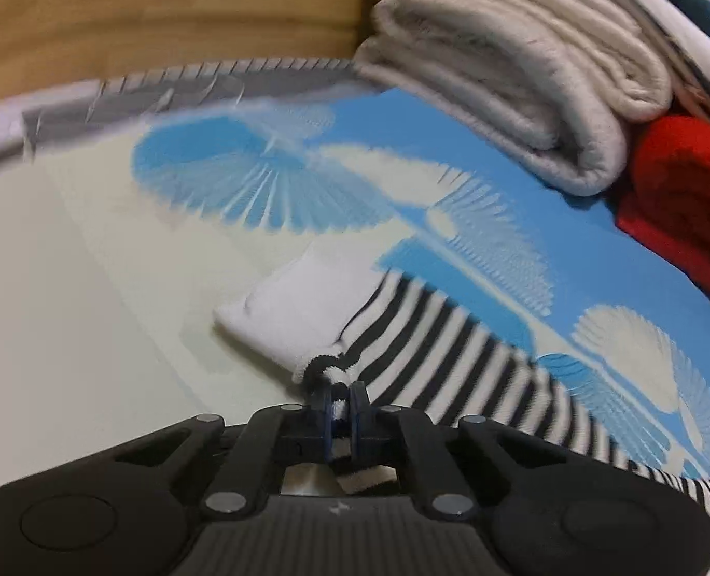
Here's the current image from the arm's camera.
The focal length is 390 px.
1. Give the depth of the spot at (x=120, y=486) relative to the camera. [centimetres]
about 5.5 centimetres
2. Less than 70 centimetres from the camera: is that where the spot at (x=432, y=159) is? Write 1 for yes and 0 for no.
1
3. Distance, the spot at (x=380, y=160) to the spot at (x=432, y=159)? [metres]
about 0.080 metres
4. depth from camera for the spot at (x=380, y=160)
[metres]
about 0.421 metres
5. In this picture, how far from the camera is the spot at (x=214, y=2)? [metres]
about 0.462 metres
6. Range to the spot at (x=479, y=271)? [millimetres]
about 314 millimetres
